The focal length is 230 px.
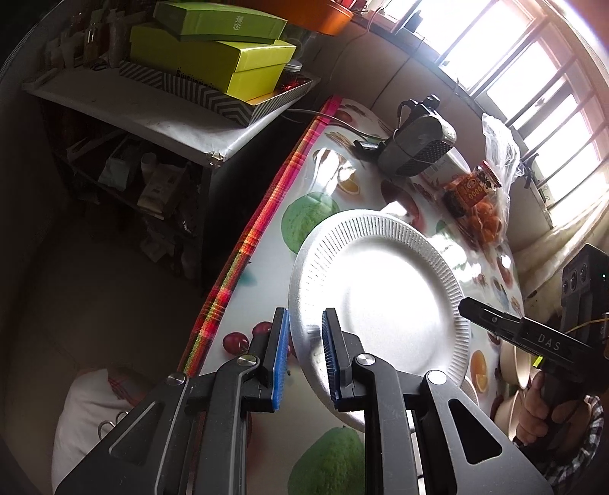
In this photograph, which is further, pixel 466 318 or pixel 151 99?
pixel 151 99

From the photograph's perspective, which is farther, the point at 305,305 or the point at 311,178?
the point at 311,178

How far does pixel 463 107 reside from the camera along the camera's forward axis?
437 millimetres

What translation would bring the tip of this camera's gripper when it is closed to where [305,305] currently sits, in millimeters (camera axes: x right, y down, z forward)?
(2, -7, -4)

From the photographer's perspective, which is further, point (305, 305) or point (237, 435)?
point (305, 305)

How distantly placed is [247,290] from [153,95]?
1.099 feet

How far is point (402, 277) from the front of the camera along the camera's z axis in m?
0.179

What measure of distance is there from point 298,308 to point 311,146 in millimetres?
259

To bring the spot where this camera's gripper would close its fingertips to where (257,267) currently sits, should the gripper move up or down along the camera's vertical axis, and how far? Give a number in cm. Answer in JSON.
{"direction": "up", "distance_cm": 2.5}

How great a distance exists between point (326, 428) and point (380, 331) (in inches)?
3.83

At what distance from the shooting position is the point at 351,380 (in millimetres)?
74

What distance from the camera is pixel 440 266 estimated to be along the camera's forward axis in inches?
7.49

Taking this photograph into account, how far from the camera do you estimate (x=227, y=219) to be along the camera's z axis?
0.542 metres

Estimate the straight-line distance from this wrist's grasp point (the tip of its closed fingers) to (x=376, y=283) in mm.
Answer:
66

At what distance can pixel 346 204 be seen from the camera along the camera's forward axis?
27.7 centimetres

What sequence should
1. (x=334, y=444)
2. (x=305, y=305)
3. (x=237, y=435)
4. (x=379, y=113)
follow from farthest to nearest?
(x=379, y=113), (x=334, y=444), (x=305, y=305), (x=237, y=435)

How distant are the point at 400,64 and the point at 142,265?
0.988 m

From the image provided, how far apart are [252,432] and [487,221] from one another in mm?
588

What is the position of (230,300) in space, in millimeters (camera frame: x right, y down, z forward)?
(-57, 35, 175)

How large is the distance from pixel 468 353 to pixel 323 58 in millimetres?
675

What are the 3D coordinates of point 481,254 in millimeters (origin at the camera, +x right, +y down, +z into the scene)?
(408, -3, 423)

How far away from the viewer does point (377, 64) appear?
43.4cm

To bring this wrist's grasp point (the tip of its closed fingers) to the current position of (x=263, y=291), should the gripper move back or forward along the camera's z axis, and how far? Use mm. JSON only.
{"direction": "forward", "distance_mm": 58}

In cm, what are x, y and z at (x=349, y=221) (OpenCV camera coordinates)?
(3.4, -2.5, 16.7)

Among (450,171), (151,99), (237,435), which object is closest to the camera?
(237,435)

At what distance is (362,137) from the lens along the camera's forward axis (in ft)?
1.245

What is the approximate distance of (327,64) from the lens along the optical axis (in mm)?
464
